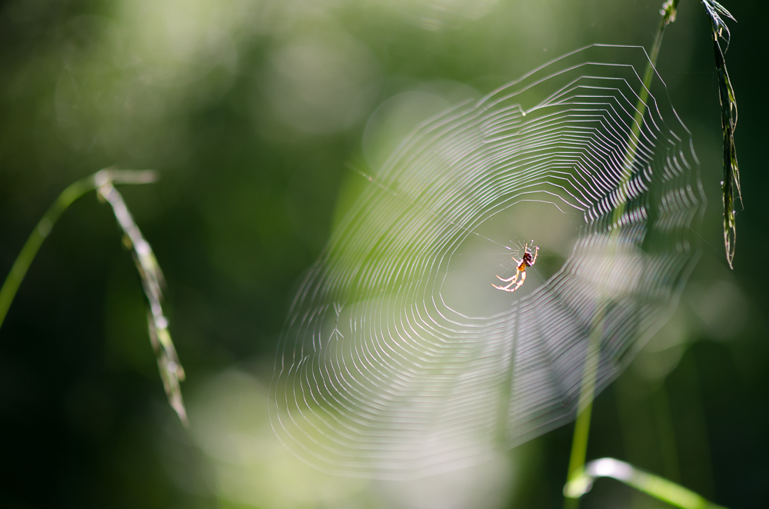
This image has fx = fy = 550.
Before I go further, how long is the spider web at (442, 254) in centimetres?
Answer: I make the spider web at (442, 254) about 14.9 centimetres.
The spider web at (442, 254) and the spider at (519, 270): distance in centimetres?
Answer: Around 2.1 centimetres, point to point.
How long is the spider at (519, 270), as best you can tell in centimetres?
Answer: About 1.5 centimetres.
